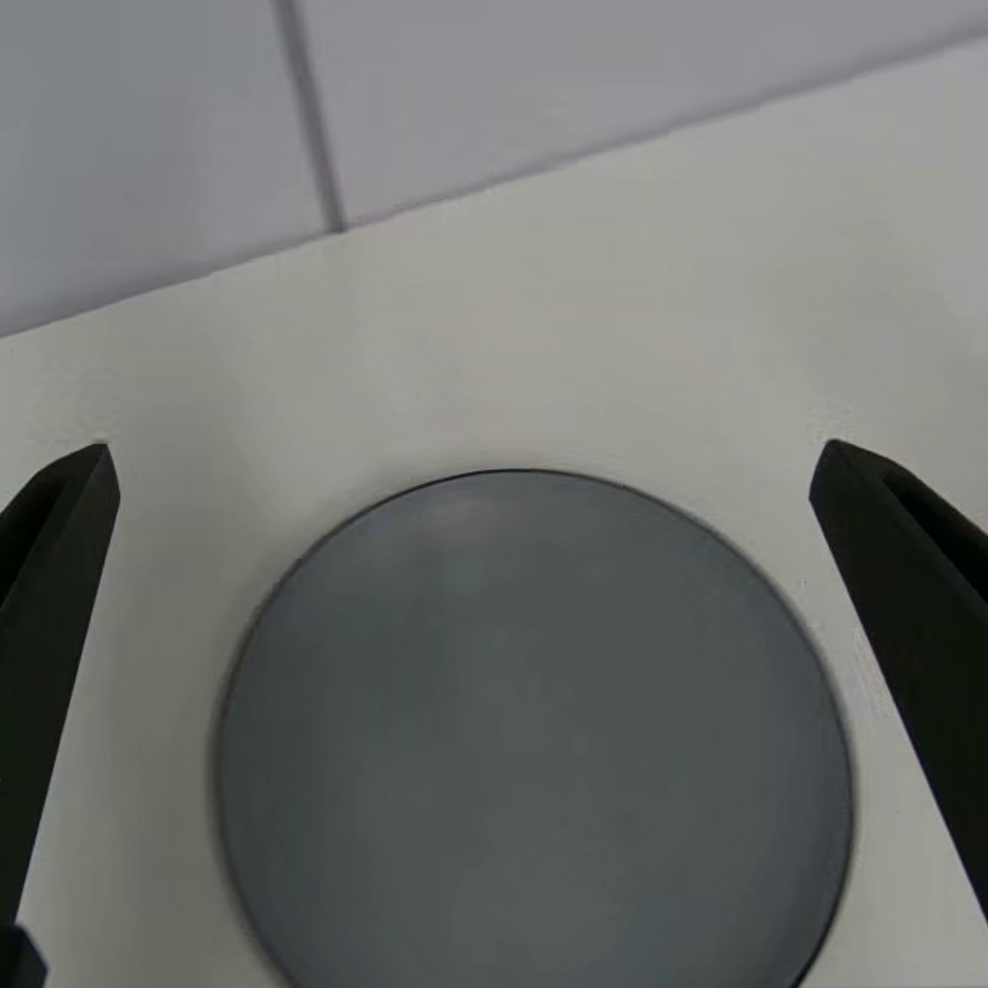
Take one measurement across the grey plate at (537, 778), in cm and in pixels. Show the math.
Physical span: about 22.3 cm
Edges: (220, 737), (841, 730)
Span in pixels = sqrt((841 - 220)^2 + (737 - 730)^2) = 621 px
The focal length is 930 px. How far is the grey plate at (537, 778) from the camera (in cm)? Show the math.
Distance = focal length * physical span / span in pixels = 930 * 22.3 / 621 = 33.4 cm
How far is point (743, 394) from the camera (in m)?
0.420
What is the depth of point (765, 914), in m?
0.302
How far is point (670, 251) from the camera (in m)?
0.467
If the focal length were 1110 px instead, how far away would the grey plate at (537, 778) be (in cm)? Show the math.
Distance = focal length * physical span / span in pixels = 1110 * 22.3 / 621 = 39.9 cm
